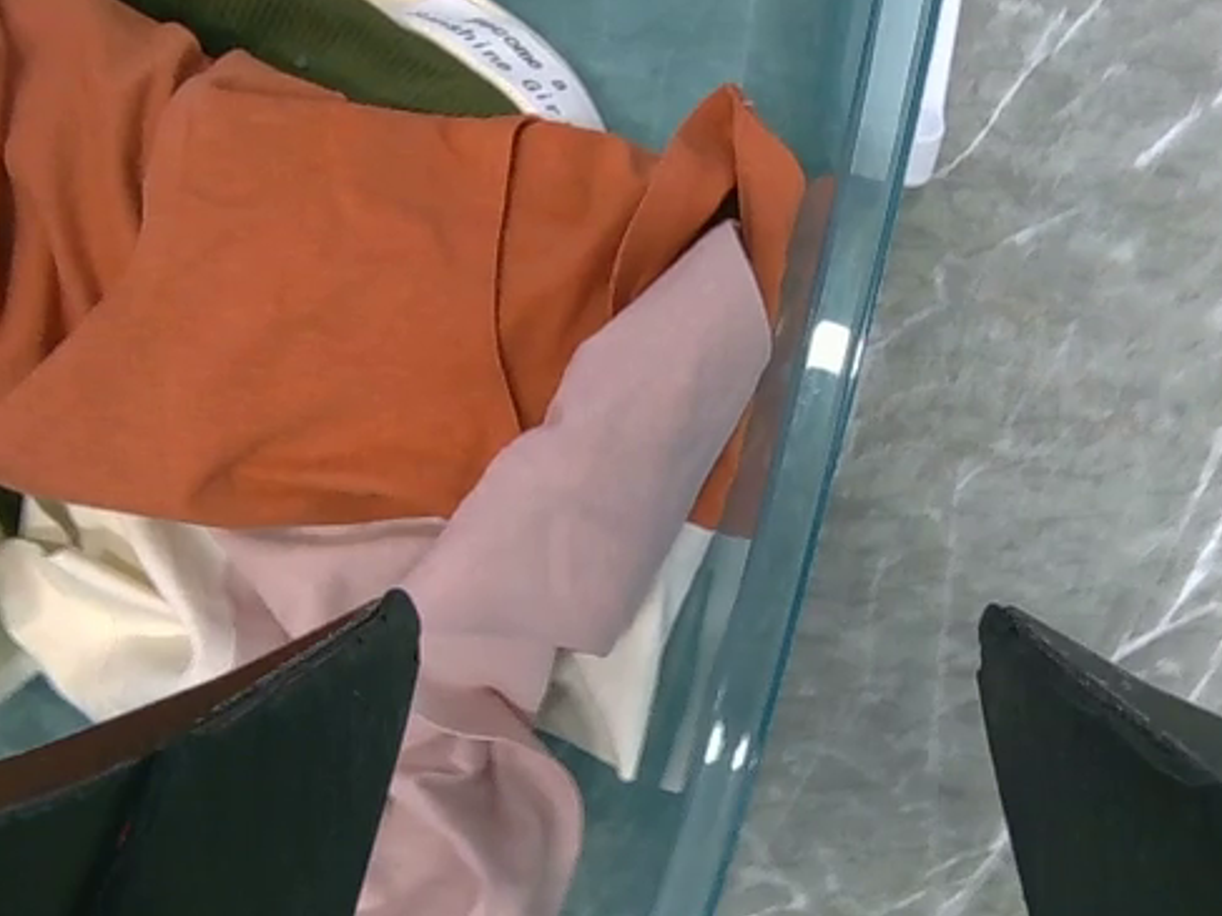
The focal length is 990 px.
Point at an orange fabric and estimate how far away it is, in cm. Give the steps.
Position in the image: (239, 297)
Edge pixels: (285, 523), (362, 106)
Span in the image = sqrt((362 - 285)^2 + (523 - 106)^2) = 424 px
True span ≈ 9.6 cm
Depth = focal length * true span / span in the image = 990 * 9.6 / 424 = 22.4 cm
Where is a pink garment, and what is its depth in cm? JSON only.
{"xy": [550, 550], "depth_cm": 22.1}
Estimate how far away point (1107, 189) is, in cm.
29.6
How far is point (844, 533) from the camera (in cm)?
30.2
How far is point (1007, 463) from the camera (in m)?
0.302
